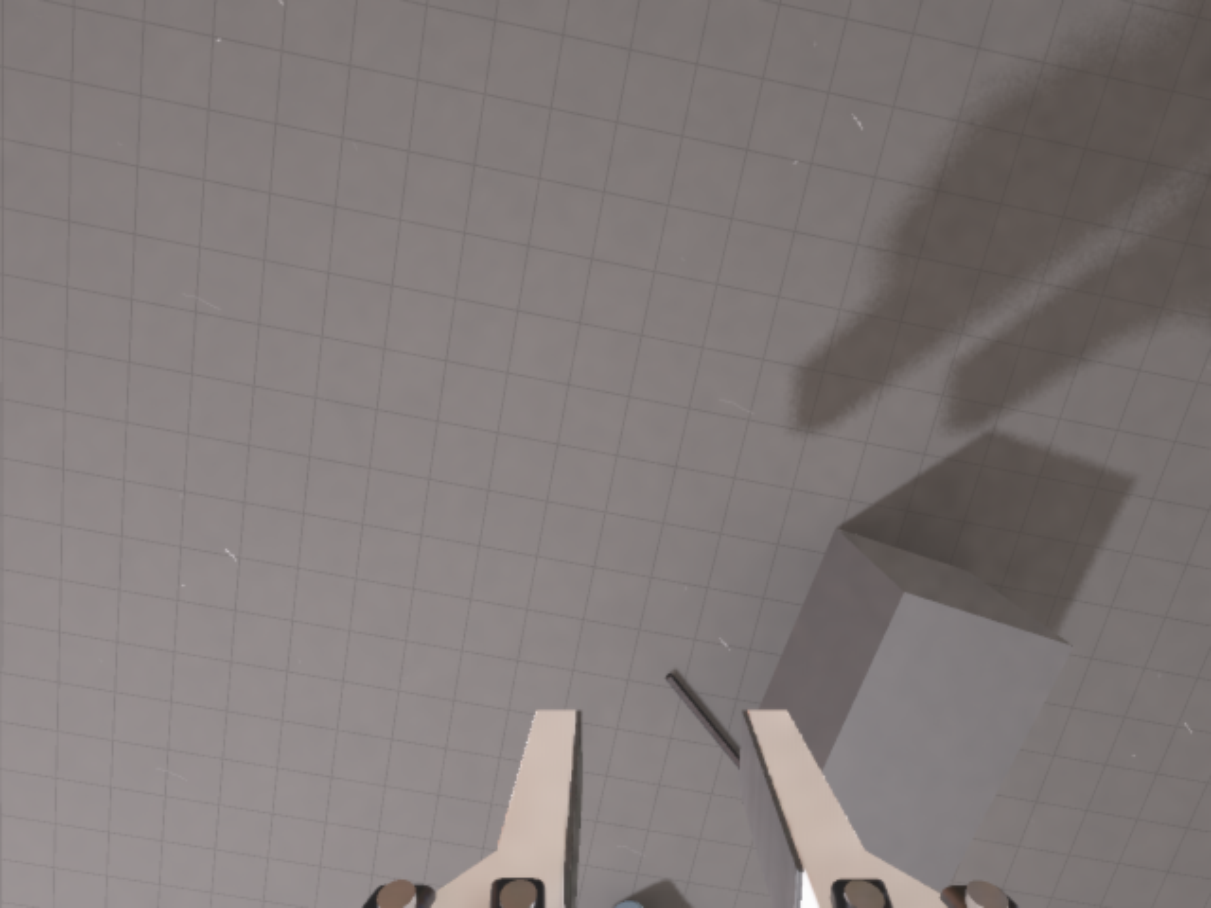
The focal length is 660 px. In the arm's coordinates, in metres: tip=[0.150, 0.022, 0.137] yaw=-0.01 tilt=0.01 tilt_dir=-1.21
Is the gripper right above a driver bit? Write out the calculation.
Driver bit: pixel (702, 719)
Where the gripper would land: (638, 576)
Gap right in the picture ~ 0.021 m
Gap up in the picture ~ -0.050 m
Picture right, in the arm's axes = (cos(yaw), sin(yaw)) = (cos(-0.01), sin(-0.01)) = (1.000, -0.010)
Picture up, in the arm's axes = (-sin(yaw), cos(yaw)) = (0.010, 1.000)
Move = gap right * picture right + gap up * picture up = 0.021 * (1.000, -0.010) + (-0.050) * (0.010, 1.000) = (0.021, -0.050) m
Target = tip + move = (0.150, 0.022) + (0.021, -0.050) = (0.171, -0.028) m
Distance to move = sqrt(0.021**2 + (-0.050)**2) = 0.054 m
Lined up (within 0.02 m)? 0.054 >= 0.02, so no
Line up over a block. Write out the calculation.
Block: pixel (912, 697)
Where the gripper would land: (638, 576)
Gap right in the picture ~ 0.066 m
Gap up in the picture ~ -0.012 m
Picture right, in the arm's axes = (cos(yaw), sin(yaw)) = (cos(-0.01), sin(-0.01)) = (1.000, -0.010)
Picture up, in the arm's axes = (-sin(yaw), cos(yaw)) = (0.010, 1.000)
Move = gap right * picture right + gap up * picture up = 0.066 * (1.000, -0.010) + (-0.012) * (0.010, 1.000) = (0.066, -0.013) m
Target = tip + move = (0.150, 0.022) + (0.066, -0.013) = (0.216, 0.009) m
Distance to move = sqrt(0.066**2 + (-0.013)**2) = 0.067 m
Already lined up (within 0.02 m)? 0.067 >= 0.02, so no
